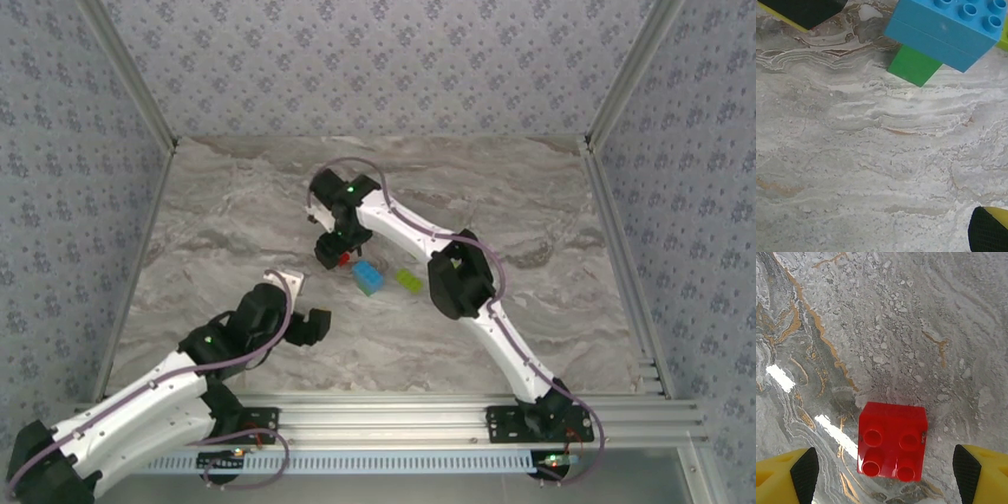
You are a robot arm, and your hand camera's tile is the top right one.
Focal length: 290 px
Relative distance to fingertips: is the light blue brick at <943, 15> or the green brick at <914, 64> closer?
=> the light blue brick
